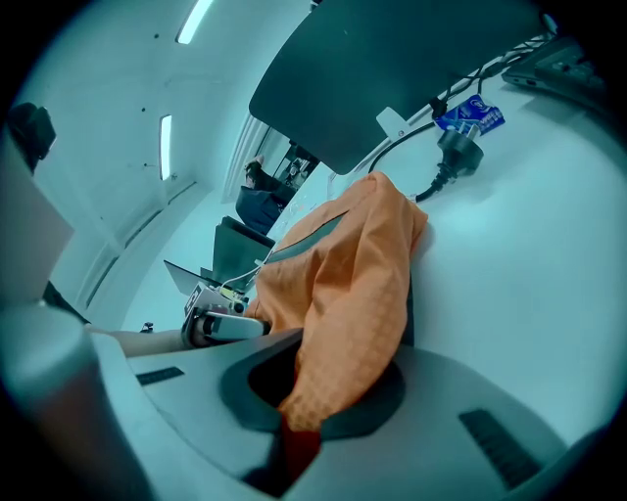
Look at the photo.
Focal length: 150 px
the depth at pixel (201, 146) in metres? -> 2.29 metres
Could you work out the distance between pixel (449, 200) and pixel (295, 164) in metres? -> 2.79 metres
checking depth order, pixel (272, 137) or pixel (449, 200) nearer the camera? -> pixel (449, 200)
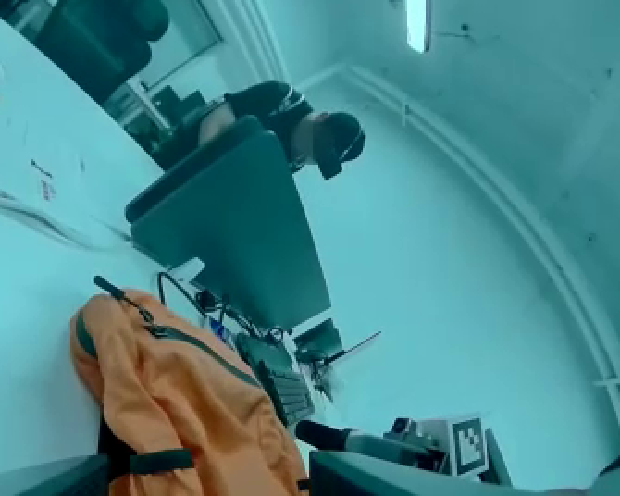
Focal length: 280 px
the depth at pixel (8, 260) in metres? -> 0.13 metres
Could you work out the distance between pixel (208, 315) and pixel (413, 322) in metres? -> 1.93 metres
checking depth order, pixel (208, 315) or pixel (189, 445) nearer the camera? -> pixel (189, 445)
